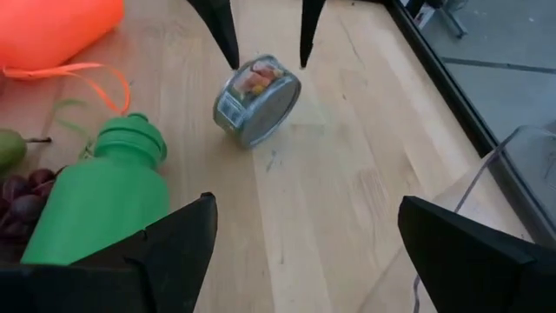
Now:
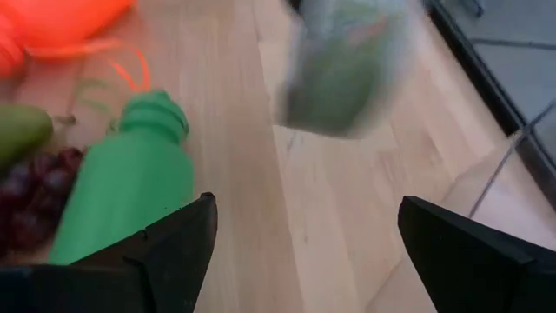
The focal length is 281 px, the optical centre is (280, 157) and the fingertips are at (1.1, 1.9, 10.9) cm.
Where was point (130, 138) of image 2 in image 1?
[105, 162]
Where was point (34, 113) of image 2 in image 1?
[7, 136]
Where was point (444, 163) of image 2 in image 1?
[421, 184]
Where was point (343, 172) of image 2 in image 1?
[321, 193]
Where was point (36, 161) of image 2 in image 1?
[4, 185]
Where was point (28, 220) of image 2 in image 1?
out of view
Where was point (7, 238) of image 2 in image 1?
out of view
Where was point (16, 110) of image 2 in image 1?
out of view
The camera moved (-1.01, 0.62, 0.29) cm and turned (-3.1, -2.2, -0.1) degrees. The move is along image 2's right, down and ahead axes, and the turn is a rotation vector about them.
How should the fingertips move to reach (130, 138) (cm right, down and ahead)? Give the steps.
In image 1: (105, 162)
Lens distortion: small, but the shift is too small to rely on once the turn is undone
Depth ≈ 19.3 cm
Right of the camera = (x − centre x) × depth ÷ focal length = (130 − 280) × 19.3 ÷ 281 = -10.3 cm
Down from the camera = (y − centre y) × depth ÷ focal length = (138 − 157) × 19.3 ÷ 281 = -1.3 cm
From the fingertips = (right, down, depth) − fingertips = (-10.3, -1.3, 19.3) − (1.1, 1.9, 10.9) = (-11.4, -3.2, 8.4) cm
If I closed now, would that point be between the fingertips? no
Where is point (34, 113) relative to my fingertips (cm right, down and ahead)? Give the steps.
In image 1: (7, 136)
Lens distortion: small
Corrected for the turn = (7, 136) rotated by (3.1, 2.2, 0.1) degrees = (26, 121)
Shift in x = 26 − 34 = -8 px, too small to triangulate
Depth ≈ 21.5 cm
Right of the camera ≈ -19.1 cm
Down from the camera ≈ -3.4 cm
From the fingertips = (right, down, depth) − fingertips = (-19.1, -3.4, 21.5) − (1.1, 1.9, 10.9) = (-20.2, -5.3, 10.6) cm
If I closed now, would that point be between the fingertips? no
